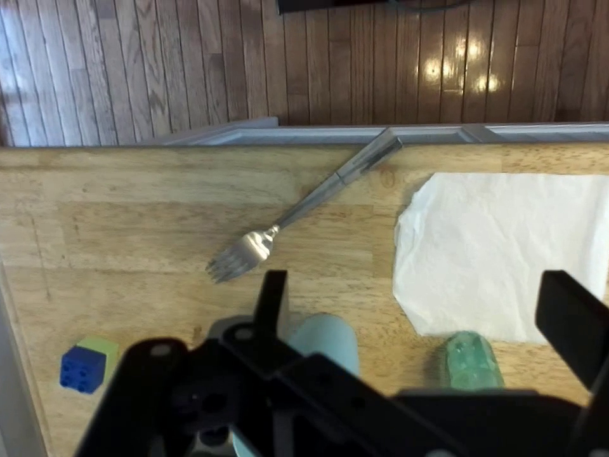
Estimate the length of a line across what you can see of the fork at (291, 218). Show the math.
Real span ≈ 20.7 cm
Opposite edges: (212, 278), (398, 139)
Apparent span = sqrt((398 - 212)^2 + (278 - 139)^2) = 232 px
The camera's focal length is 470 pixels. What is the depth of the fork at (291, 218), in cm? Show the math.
Distance = focal length * real span / apparent span = 470 * 20.7 / 232 = 41.9 cm
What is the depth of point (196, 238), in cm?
41.5
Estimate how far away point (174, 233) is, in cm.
41.7
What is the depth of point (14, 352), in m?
1.845
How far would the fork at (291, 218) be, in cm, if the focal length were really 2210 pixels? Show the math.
Distance = focal length * real span / apparent span = 2210 * 20.7 / 232 = 197.2 cm
